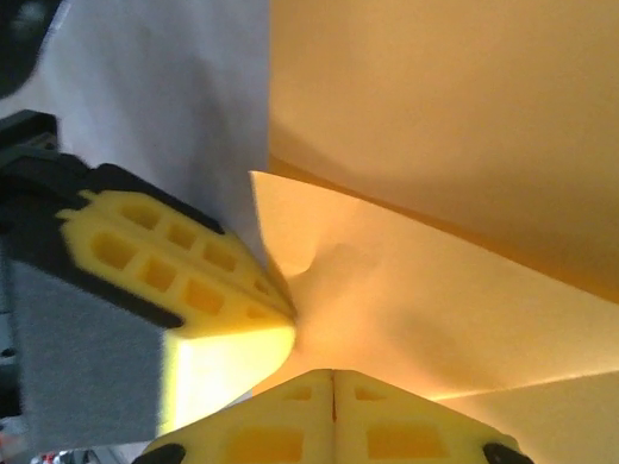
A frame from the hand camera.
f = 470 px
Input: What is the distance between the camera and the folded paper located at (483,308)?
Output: 0.089 m.
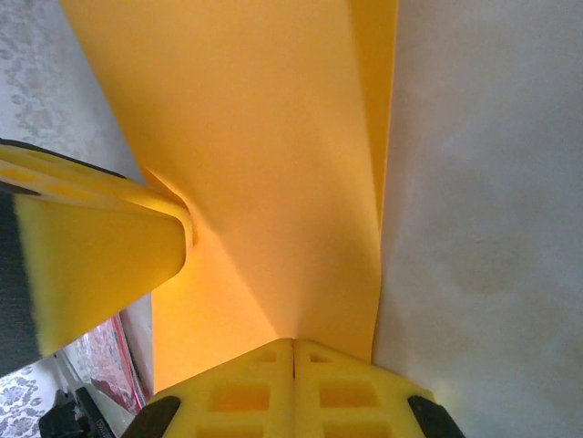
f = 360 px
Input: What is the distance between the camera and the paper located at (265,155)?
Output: 0.083 m.
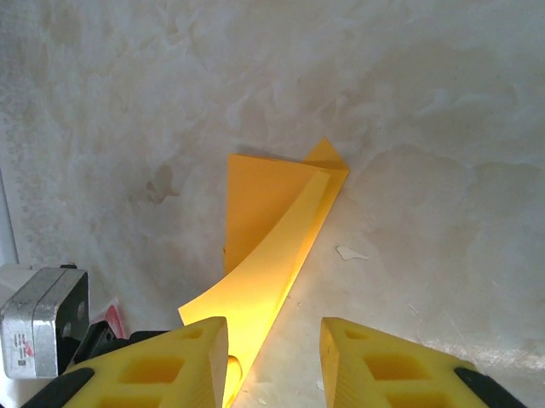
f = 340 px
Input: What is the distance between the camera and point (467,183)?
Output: 0.124 m.
